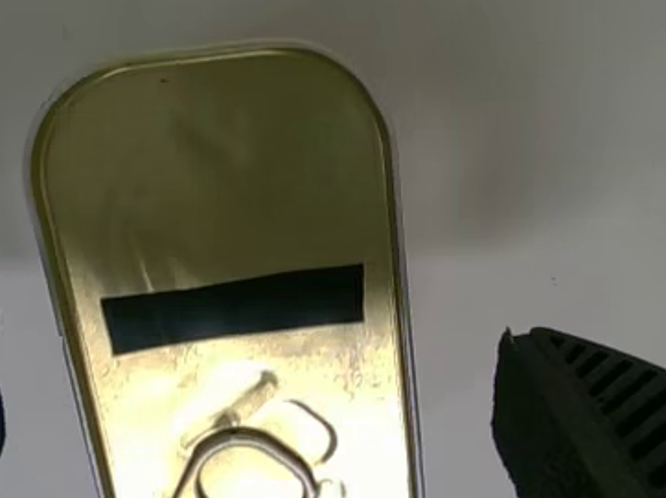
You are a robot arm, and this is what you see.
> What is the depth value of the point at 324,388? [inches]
4.8 inches
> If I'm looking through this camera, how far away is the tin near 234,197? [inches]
4.5 inches
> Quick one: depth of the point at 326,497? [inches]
5.0 inches
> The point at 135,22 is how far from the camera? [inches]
5.9 inches
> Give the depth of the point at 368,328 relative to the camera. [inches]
4.7 inches
